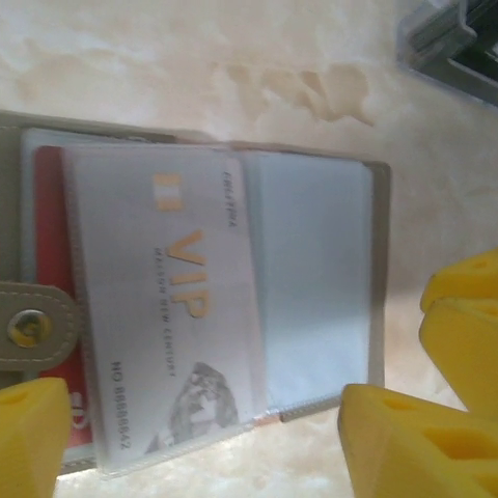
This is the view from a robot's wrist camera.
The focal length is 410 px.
If the white VIP credit card at pixel [168, 311] and the red card at pixel [52, 239] traded places in a tray, with the red card at pixel [52, 239] moving to where the white VIP credit card at pixel [168, 311] is, which way in the image would the red card at pixel [52, 239] move, left or right?
right
To push the red card at pixel [52, 239] off the farther of the photo's left and right edges, which side of it do I poke, right or left?
left
If the white VIP credit card at pixel [168, 311] were knocked straight sideways toward the closer of the photo's left and right edges, which edge would it head for, left or right?
left
